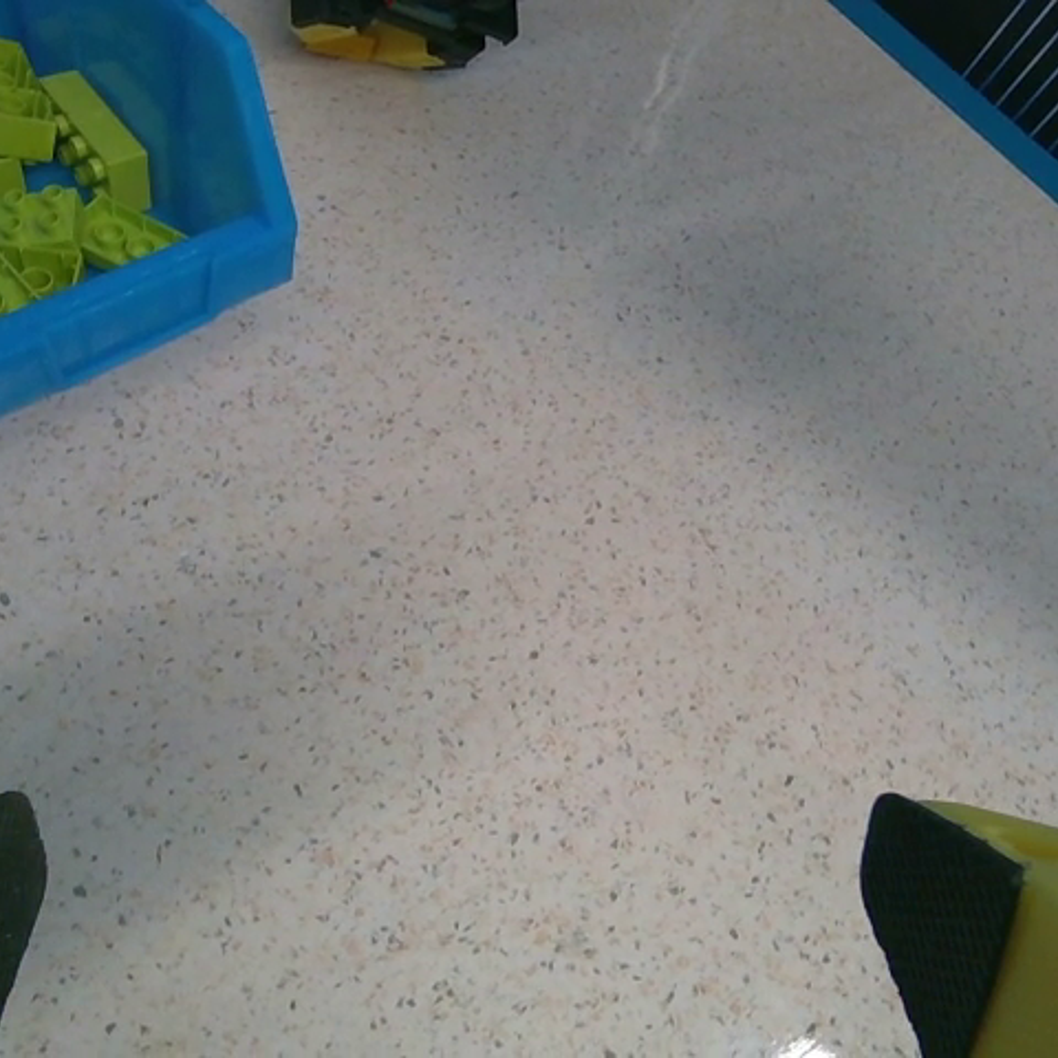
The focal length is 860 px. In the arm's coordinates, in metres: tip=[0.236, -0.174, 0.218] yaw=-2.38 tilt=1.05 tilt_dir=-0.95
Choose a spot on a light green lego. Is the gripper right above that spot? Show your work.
Light green lego: at (104, 155)
Where the gripper would land: (298, 982)
Error right in the picture ~ -0.120 m
Error up in the picture ~ 0.316 m
Picture right, in the arm's axes = (cos(yaw), sin(yaw)) = (cos(-2.38), sin(-2.38)) = (-0.724, -0.690)
Picture up, in the arm's axes = (-sin(yaw), cos(yaw)) = (0.690, -0.724)
Move = error right * picture right + error up * picture up = -0.120 * (-0.724, -0.690) + 0.316 * (0.690, -0.724) = (0.305, -0.146) m
Target = tip + move = (0.236, -0.174) + (0.305, -0.146) = (0.541, -0.320) m
Length of the move = sqrt(0.305**2 + (-0.146)**2) = 0.338 m
Lined up (within 0.02 m)? 0.338 >= 0.02, so no
